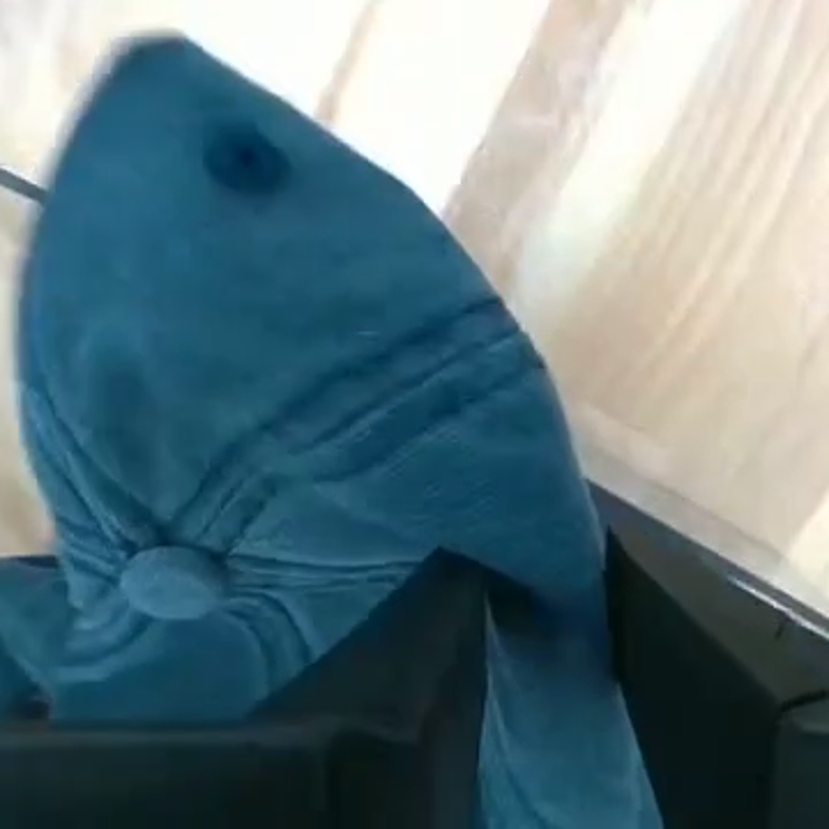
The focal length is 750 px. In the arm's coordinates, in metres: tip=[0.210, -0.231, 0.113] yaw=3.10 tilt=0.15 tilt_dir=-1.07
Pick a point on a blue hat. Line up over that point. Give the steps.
Blue hat: at (300, 438)
Spot straight below the gripper: (535, 552)
Error right in the image ≈ -0.033 m
Error up in the image ≈ 0.018 m
Image right, in the arm's axes = (cos(yaw), sin(yaw)) = (cos(3.10), sin(3.10)) = (-0.999, 0.042)
Image up, in the arm's axes = (-sin(yaw), cos(yaw)) = (-0.042, -0.999)
Move = error right · image right + error up · image up = -0.033 · (-0.999, 0.042) + 0.018 · (-0.042, -0.999) = (0.032, -0.019) m
Goal = tip + move = (0.210, -0.231) + (0.032, -0.019) = (0.242, -0.250) m
Distance to move = √(0.032² + (-0.019)²) = 0.037 m
Already lined up (within 0.02 m)? 0.037 ≥ 0.02, so no
